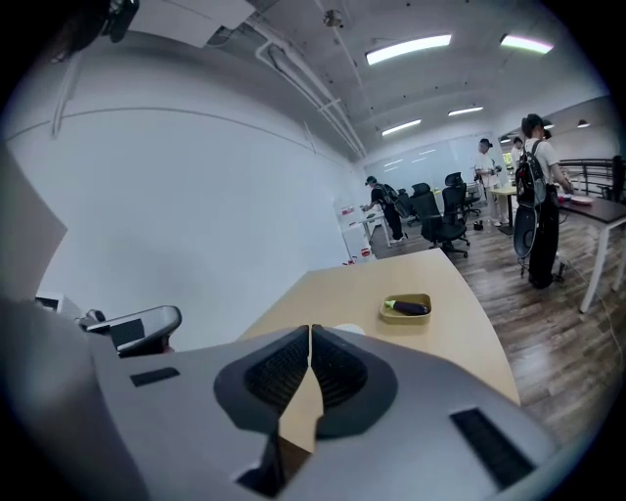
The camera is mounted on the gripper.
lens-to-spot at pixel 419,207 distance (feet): 6
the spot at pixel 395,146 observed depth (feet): 12
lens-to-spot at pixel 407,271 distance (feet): 2
